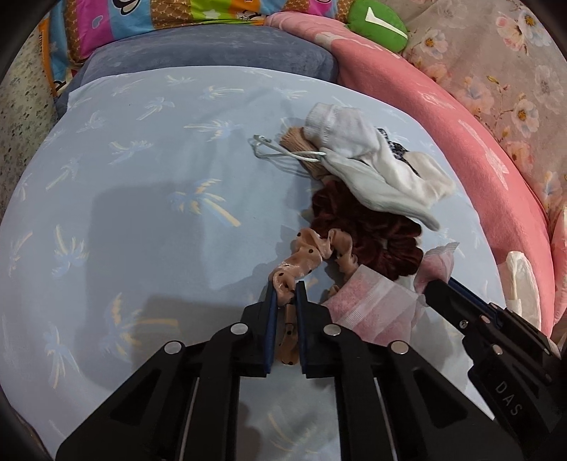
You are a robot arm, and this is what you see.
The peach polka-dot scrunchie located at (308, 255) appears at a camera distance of 123 mm.
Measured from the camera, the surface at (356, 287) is 109 mm away.
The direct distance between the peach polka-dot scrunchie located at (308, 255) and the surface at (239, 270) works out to 43 mm.
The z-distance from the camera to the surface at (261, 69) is 281 mm.
